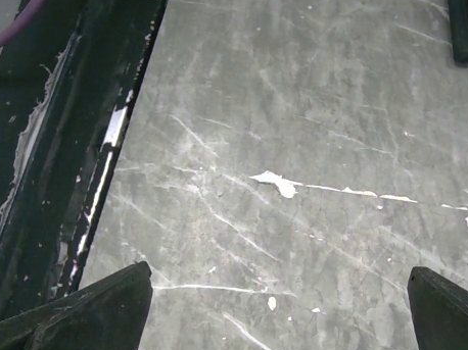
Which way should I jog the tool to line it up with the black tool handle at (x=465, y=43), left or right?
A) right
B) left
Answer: A
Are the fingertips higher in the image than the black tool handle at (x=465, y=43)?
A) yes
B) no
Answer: B
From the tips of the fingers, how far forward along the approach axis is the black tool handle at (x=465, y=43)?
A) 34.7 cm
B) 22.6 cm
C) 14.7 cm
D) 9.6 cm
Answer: B
